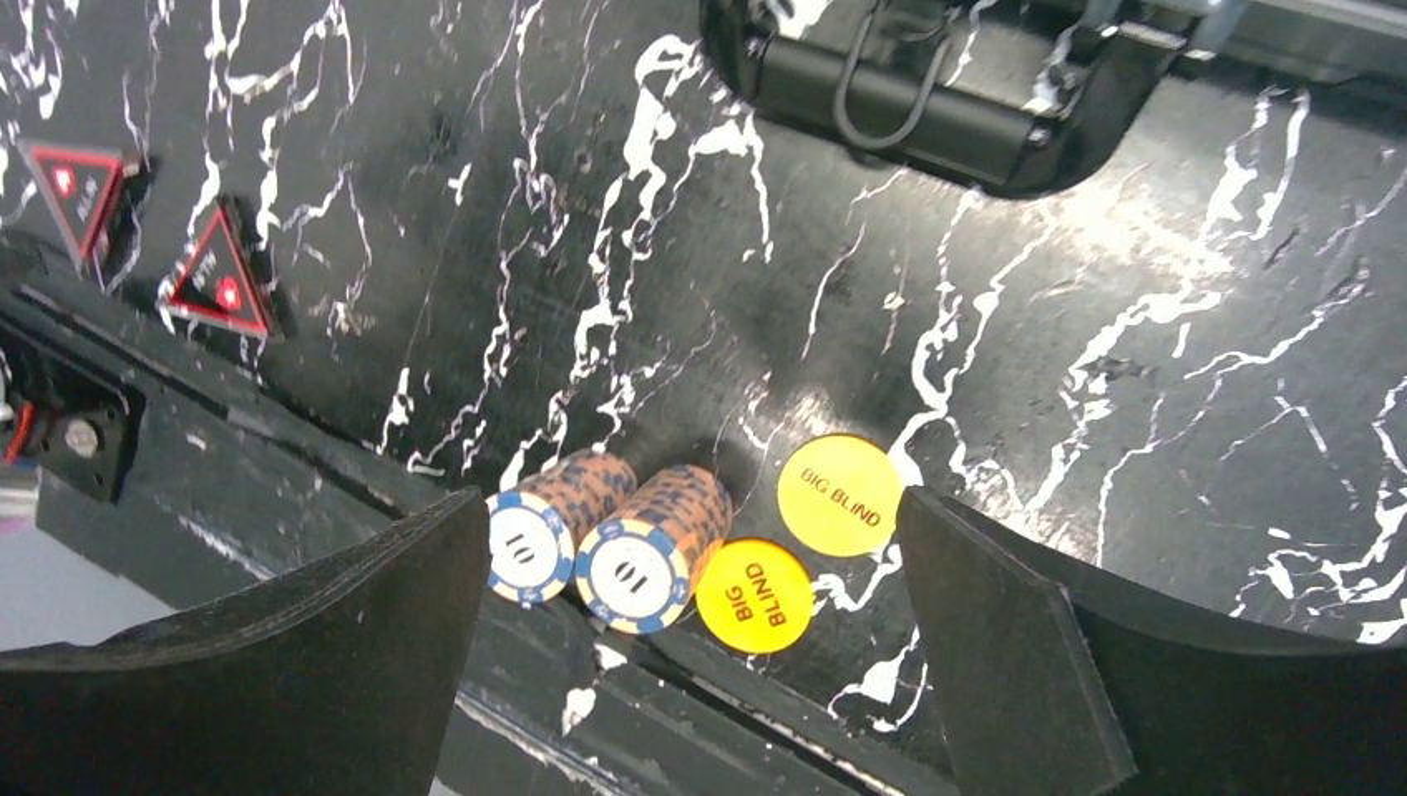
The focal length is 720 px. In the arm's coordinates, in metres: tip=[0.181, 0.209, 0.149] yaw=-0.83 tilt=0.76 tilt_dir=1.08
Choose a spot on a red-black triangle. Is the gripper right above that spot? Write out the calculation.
Red-black triangle: at (75, 173)
Spot straight below the gripper: (800, 399)
Error right in the image ≈ -0.354 m
Error up in the image ≈ 0.099 m
Image right, in the arm's axes = (cos(yaw), sin(yaw)) = (cos(-0.83), sin(-0.83)) = (0.675, -0.738)
Image up, in the arm's axes = (-sin(yaw), cos(yaw)) = (0.738, 0.675)
Move = error right · image right + error up · image up = -0.354 · (0.675, -0.738) + 0.099 · (0.738, 0.675) = (-0.166, 0.328) m
Goal = tip + move = (0.181, 0.209) + (-0.166, 0.328) = (0.015, 0.537) m
Distance to move = √((-0.166)² + 0.328²) = 0.368 m
Lined up (within 0.02 m)? 0.368 ≥ 0.02, so no
